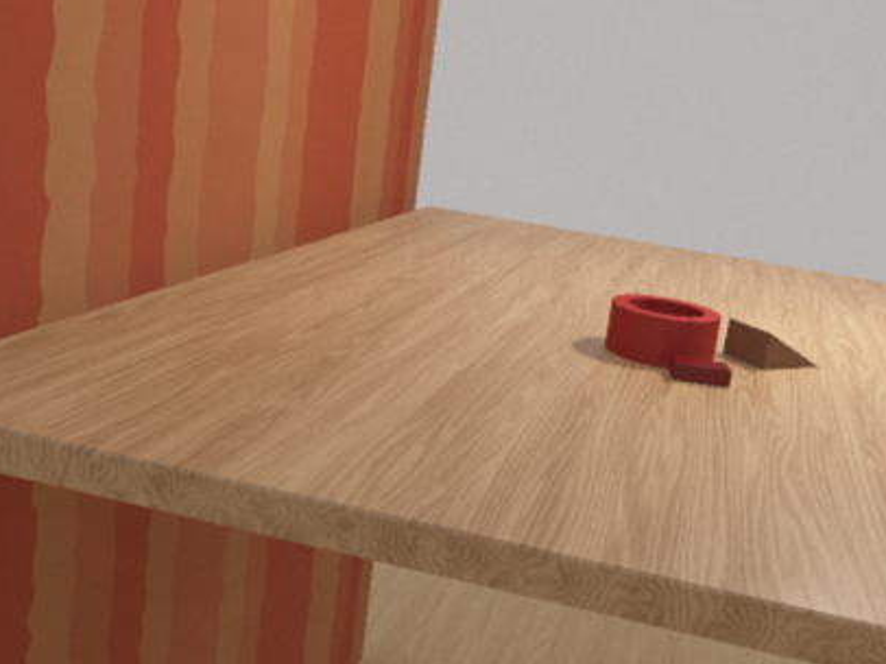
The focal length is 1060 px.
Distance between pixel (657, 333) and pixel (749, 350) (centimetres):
12
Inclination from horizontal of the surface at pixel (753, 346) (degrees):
90
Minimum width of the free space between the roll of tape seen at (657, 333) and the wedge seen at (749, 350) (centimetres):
3
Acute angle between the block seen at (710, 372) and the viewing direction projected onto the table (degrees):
88
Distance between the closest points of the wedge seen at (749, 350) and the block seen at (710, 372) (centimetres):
8
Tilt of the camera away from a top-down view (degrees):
76
